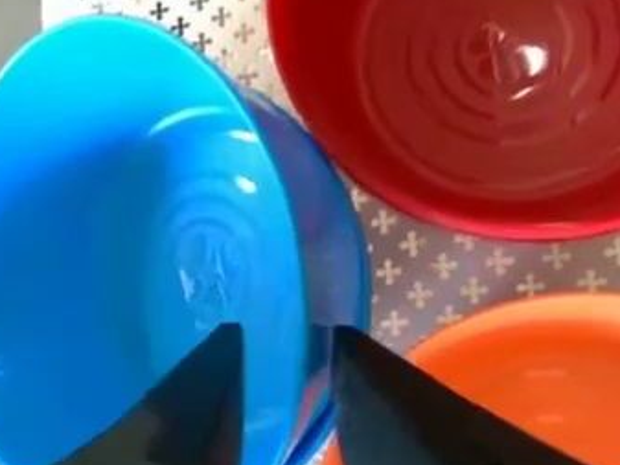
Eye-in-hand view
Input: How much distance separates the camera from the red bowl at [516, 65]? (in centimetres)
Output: 17.5cm
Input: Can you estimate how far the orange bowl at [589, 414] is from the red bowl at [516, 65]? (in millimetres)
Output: 96mm
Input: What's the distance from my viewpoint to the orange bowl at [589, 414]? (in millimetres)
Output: 158mm
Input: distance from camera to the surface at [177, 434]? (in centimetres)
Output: 6.2cm
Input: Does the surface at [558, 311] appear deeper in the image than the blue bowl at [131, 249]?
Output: No
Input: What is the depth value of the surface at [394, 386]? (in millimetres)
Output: 80mm
